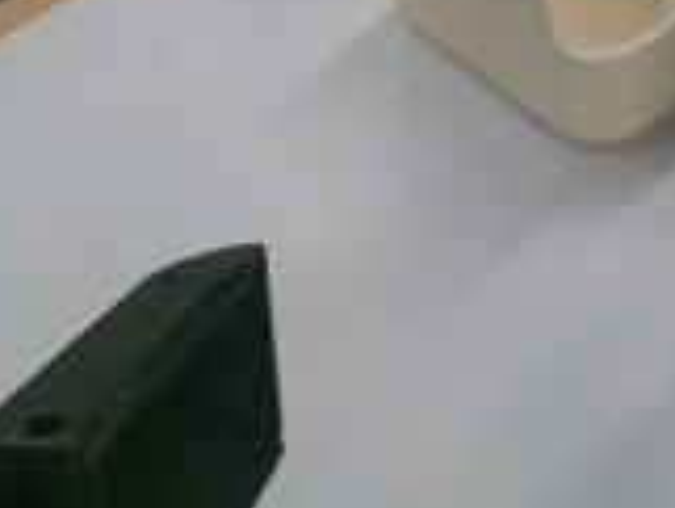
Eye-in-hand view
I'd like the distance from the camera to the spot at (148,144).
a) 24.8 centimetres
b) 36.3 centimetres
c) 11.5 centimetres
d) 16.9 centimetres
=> b
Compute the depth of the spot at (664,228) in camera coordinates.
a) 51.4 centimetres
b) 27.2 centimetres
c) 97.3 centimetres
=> b
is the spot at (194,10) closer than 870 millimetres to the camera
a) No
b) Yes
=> b
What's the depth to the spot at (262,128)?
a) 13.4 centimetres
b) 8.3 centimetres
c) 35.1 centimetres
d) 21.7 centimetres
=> c
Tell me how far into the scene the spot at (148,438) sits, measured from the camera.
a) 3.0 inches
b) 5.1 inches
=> a
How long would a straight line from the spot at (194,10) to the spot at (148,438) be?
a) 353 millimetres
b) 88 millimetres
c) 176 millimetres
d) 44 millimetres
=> a
